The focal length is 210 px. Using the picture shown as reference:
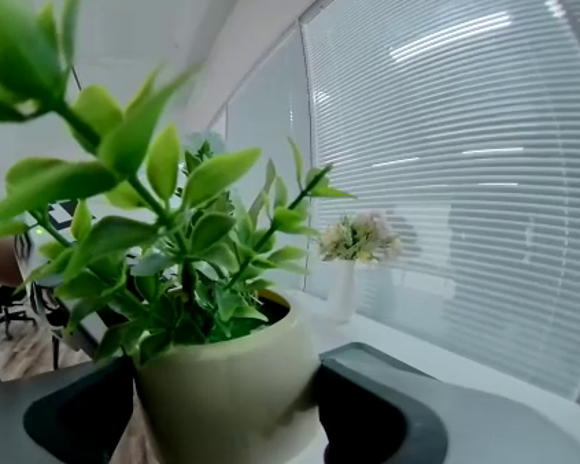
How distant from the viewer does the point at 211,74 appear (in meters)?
2.142

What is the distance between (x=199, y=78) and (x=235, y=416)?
11.654 ft

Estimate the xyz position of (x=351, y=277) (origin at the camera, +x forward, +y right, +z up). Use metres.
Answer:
(0.668, 0.200, -0.140)

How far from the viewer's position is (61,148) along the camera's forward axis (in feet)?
5.234

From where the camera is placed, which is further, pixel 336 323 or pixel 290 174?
pixel 290 174

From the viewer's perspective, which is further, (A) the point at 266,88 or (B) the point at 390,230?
(A) the point at 266,88

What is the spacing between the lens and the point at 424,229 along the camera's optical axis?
2.085 feet

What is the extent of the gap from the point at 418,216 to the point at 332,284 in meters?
0.350

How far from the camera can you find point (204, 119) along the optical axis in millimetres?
2389

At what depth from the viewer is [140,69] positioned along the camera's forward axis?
194.1 centimetres

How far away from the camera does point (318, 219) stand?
981 mm

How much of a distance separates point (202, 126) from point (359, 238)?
2710 millimetres

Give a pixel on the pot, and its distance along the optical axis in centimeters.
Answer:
(229, 403), 6.0 centimeters

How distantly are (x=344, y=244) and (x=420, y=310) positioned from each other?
329 mm

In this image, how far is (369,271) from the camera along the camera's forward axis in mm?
775

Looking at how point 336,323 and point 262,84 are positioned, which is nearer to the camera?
point 336,323

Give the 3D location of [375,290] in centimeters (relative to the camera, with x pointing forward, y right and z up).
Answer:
(75.1, 31.6, -20.7)

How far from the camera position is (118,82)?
76.25 inches
